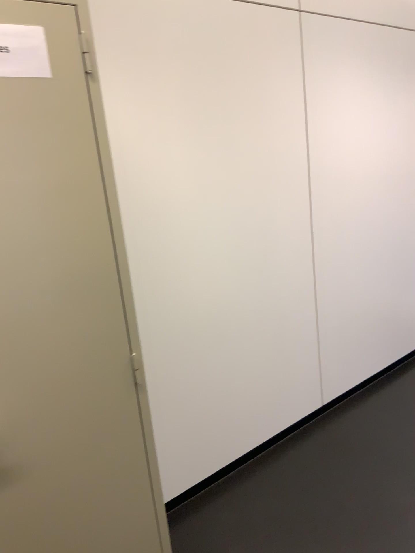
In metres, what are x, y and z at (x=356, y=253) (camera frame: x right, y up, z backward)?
(0.88, 0.10, -2.72)

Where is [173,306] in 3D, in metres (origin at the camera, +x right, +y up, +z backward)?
(-0.14, -0.15, -1.93)

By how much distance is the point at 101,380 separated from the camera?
1.20m

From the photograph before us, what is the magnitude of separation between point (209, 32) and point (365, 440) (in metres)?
2.08

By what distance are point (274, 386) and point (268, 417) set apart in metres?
0.16

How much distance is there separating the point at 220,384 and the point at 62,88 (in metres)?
1.50

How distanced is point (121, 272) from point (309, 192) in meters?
1.48

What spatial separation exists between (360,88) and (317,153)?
0.52 meters

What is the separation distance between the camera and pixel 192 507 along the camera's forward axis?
6.72 feet

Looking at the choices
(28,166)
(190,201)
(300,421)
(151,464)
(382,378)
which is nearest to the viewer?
(28,166)

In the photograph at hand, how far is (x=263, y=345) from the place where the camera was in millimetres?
2314

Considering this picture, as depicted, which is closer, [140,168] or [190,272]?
[140,168]

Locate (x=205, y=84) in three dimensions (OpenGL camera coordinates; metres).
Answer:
(0.00, 0.77, -1.92)

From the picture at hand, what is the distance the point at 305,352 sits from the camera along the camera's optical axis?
8.30ft

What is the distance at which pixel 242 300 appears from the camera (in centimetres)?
219

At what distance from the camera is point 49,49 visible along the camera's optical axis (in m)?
1.02

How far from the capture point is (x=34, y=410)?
3.59 feet

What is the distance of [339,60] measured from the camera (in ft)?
8.00

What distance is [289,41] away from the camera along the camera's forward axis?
2.19 metres

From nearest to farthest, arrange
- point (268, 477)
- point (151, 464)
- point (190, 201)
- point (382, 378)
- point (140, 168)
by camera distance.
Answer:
point (151, 464) → point (140, 168) → point (190, 201) → point (268, 477) → point (382, 378)

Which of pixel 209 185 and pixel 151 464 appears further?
pixel 209 185

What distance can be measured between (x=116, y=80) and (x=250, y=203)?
82 centimetres

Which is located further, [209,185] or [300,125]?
[300,125]
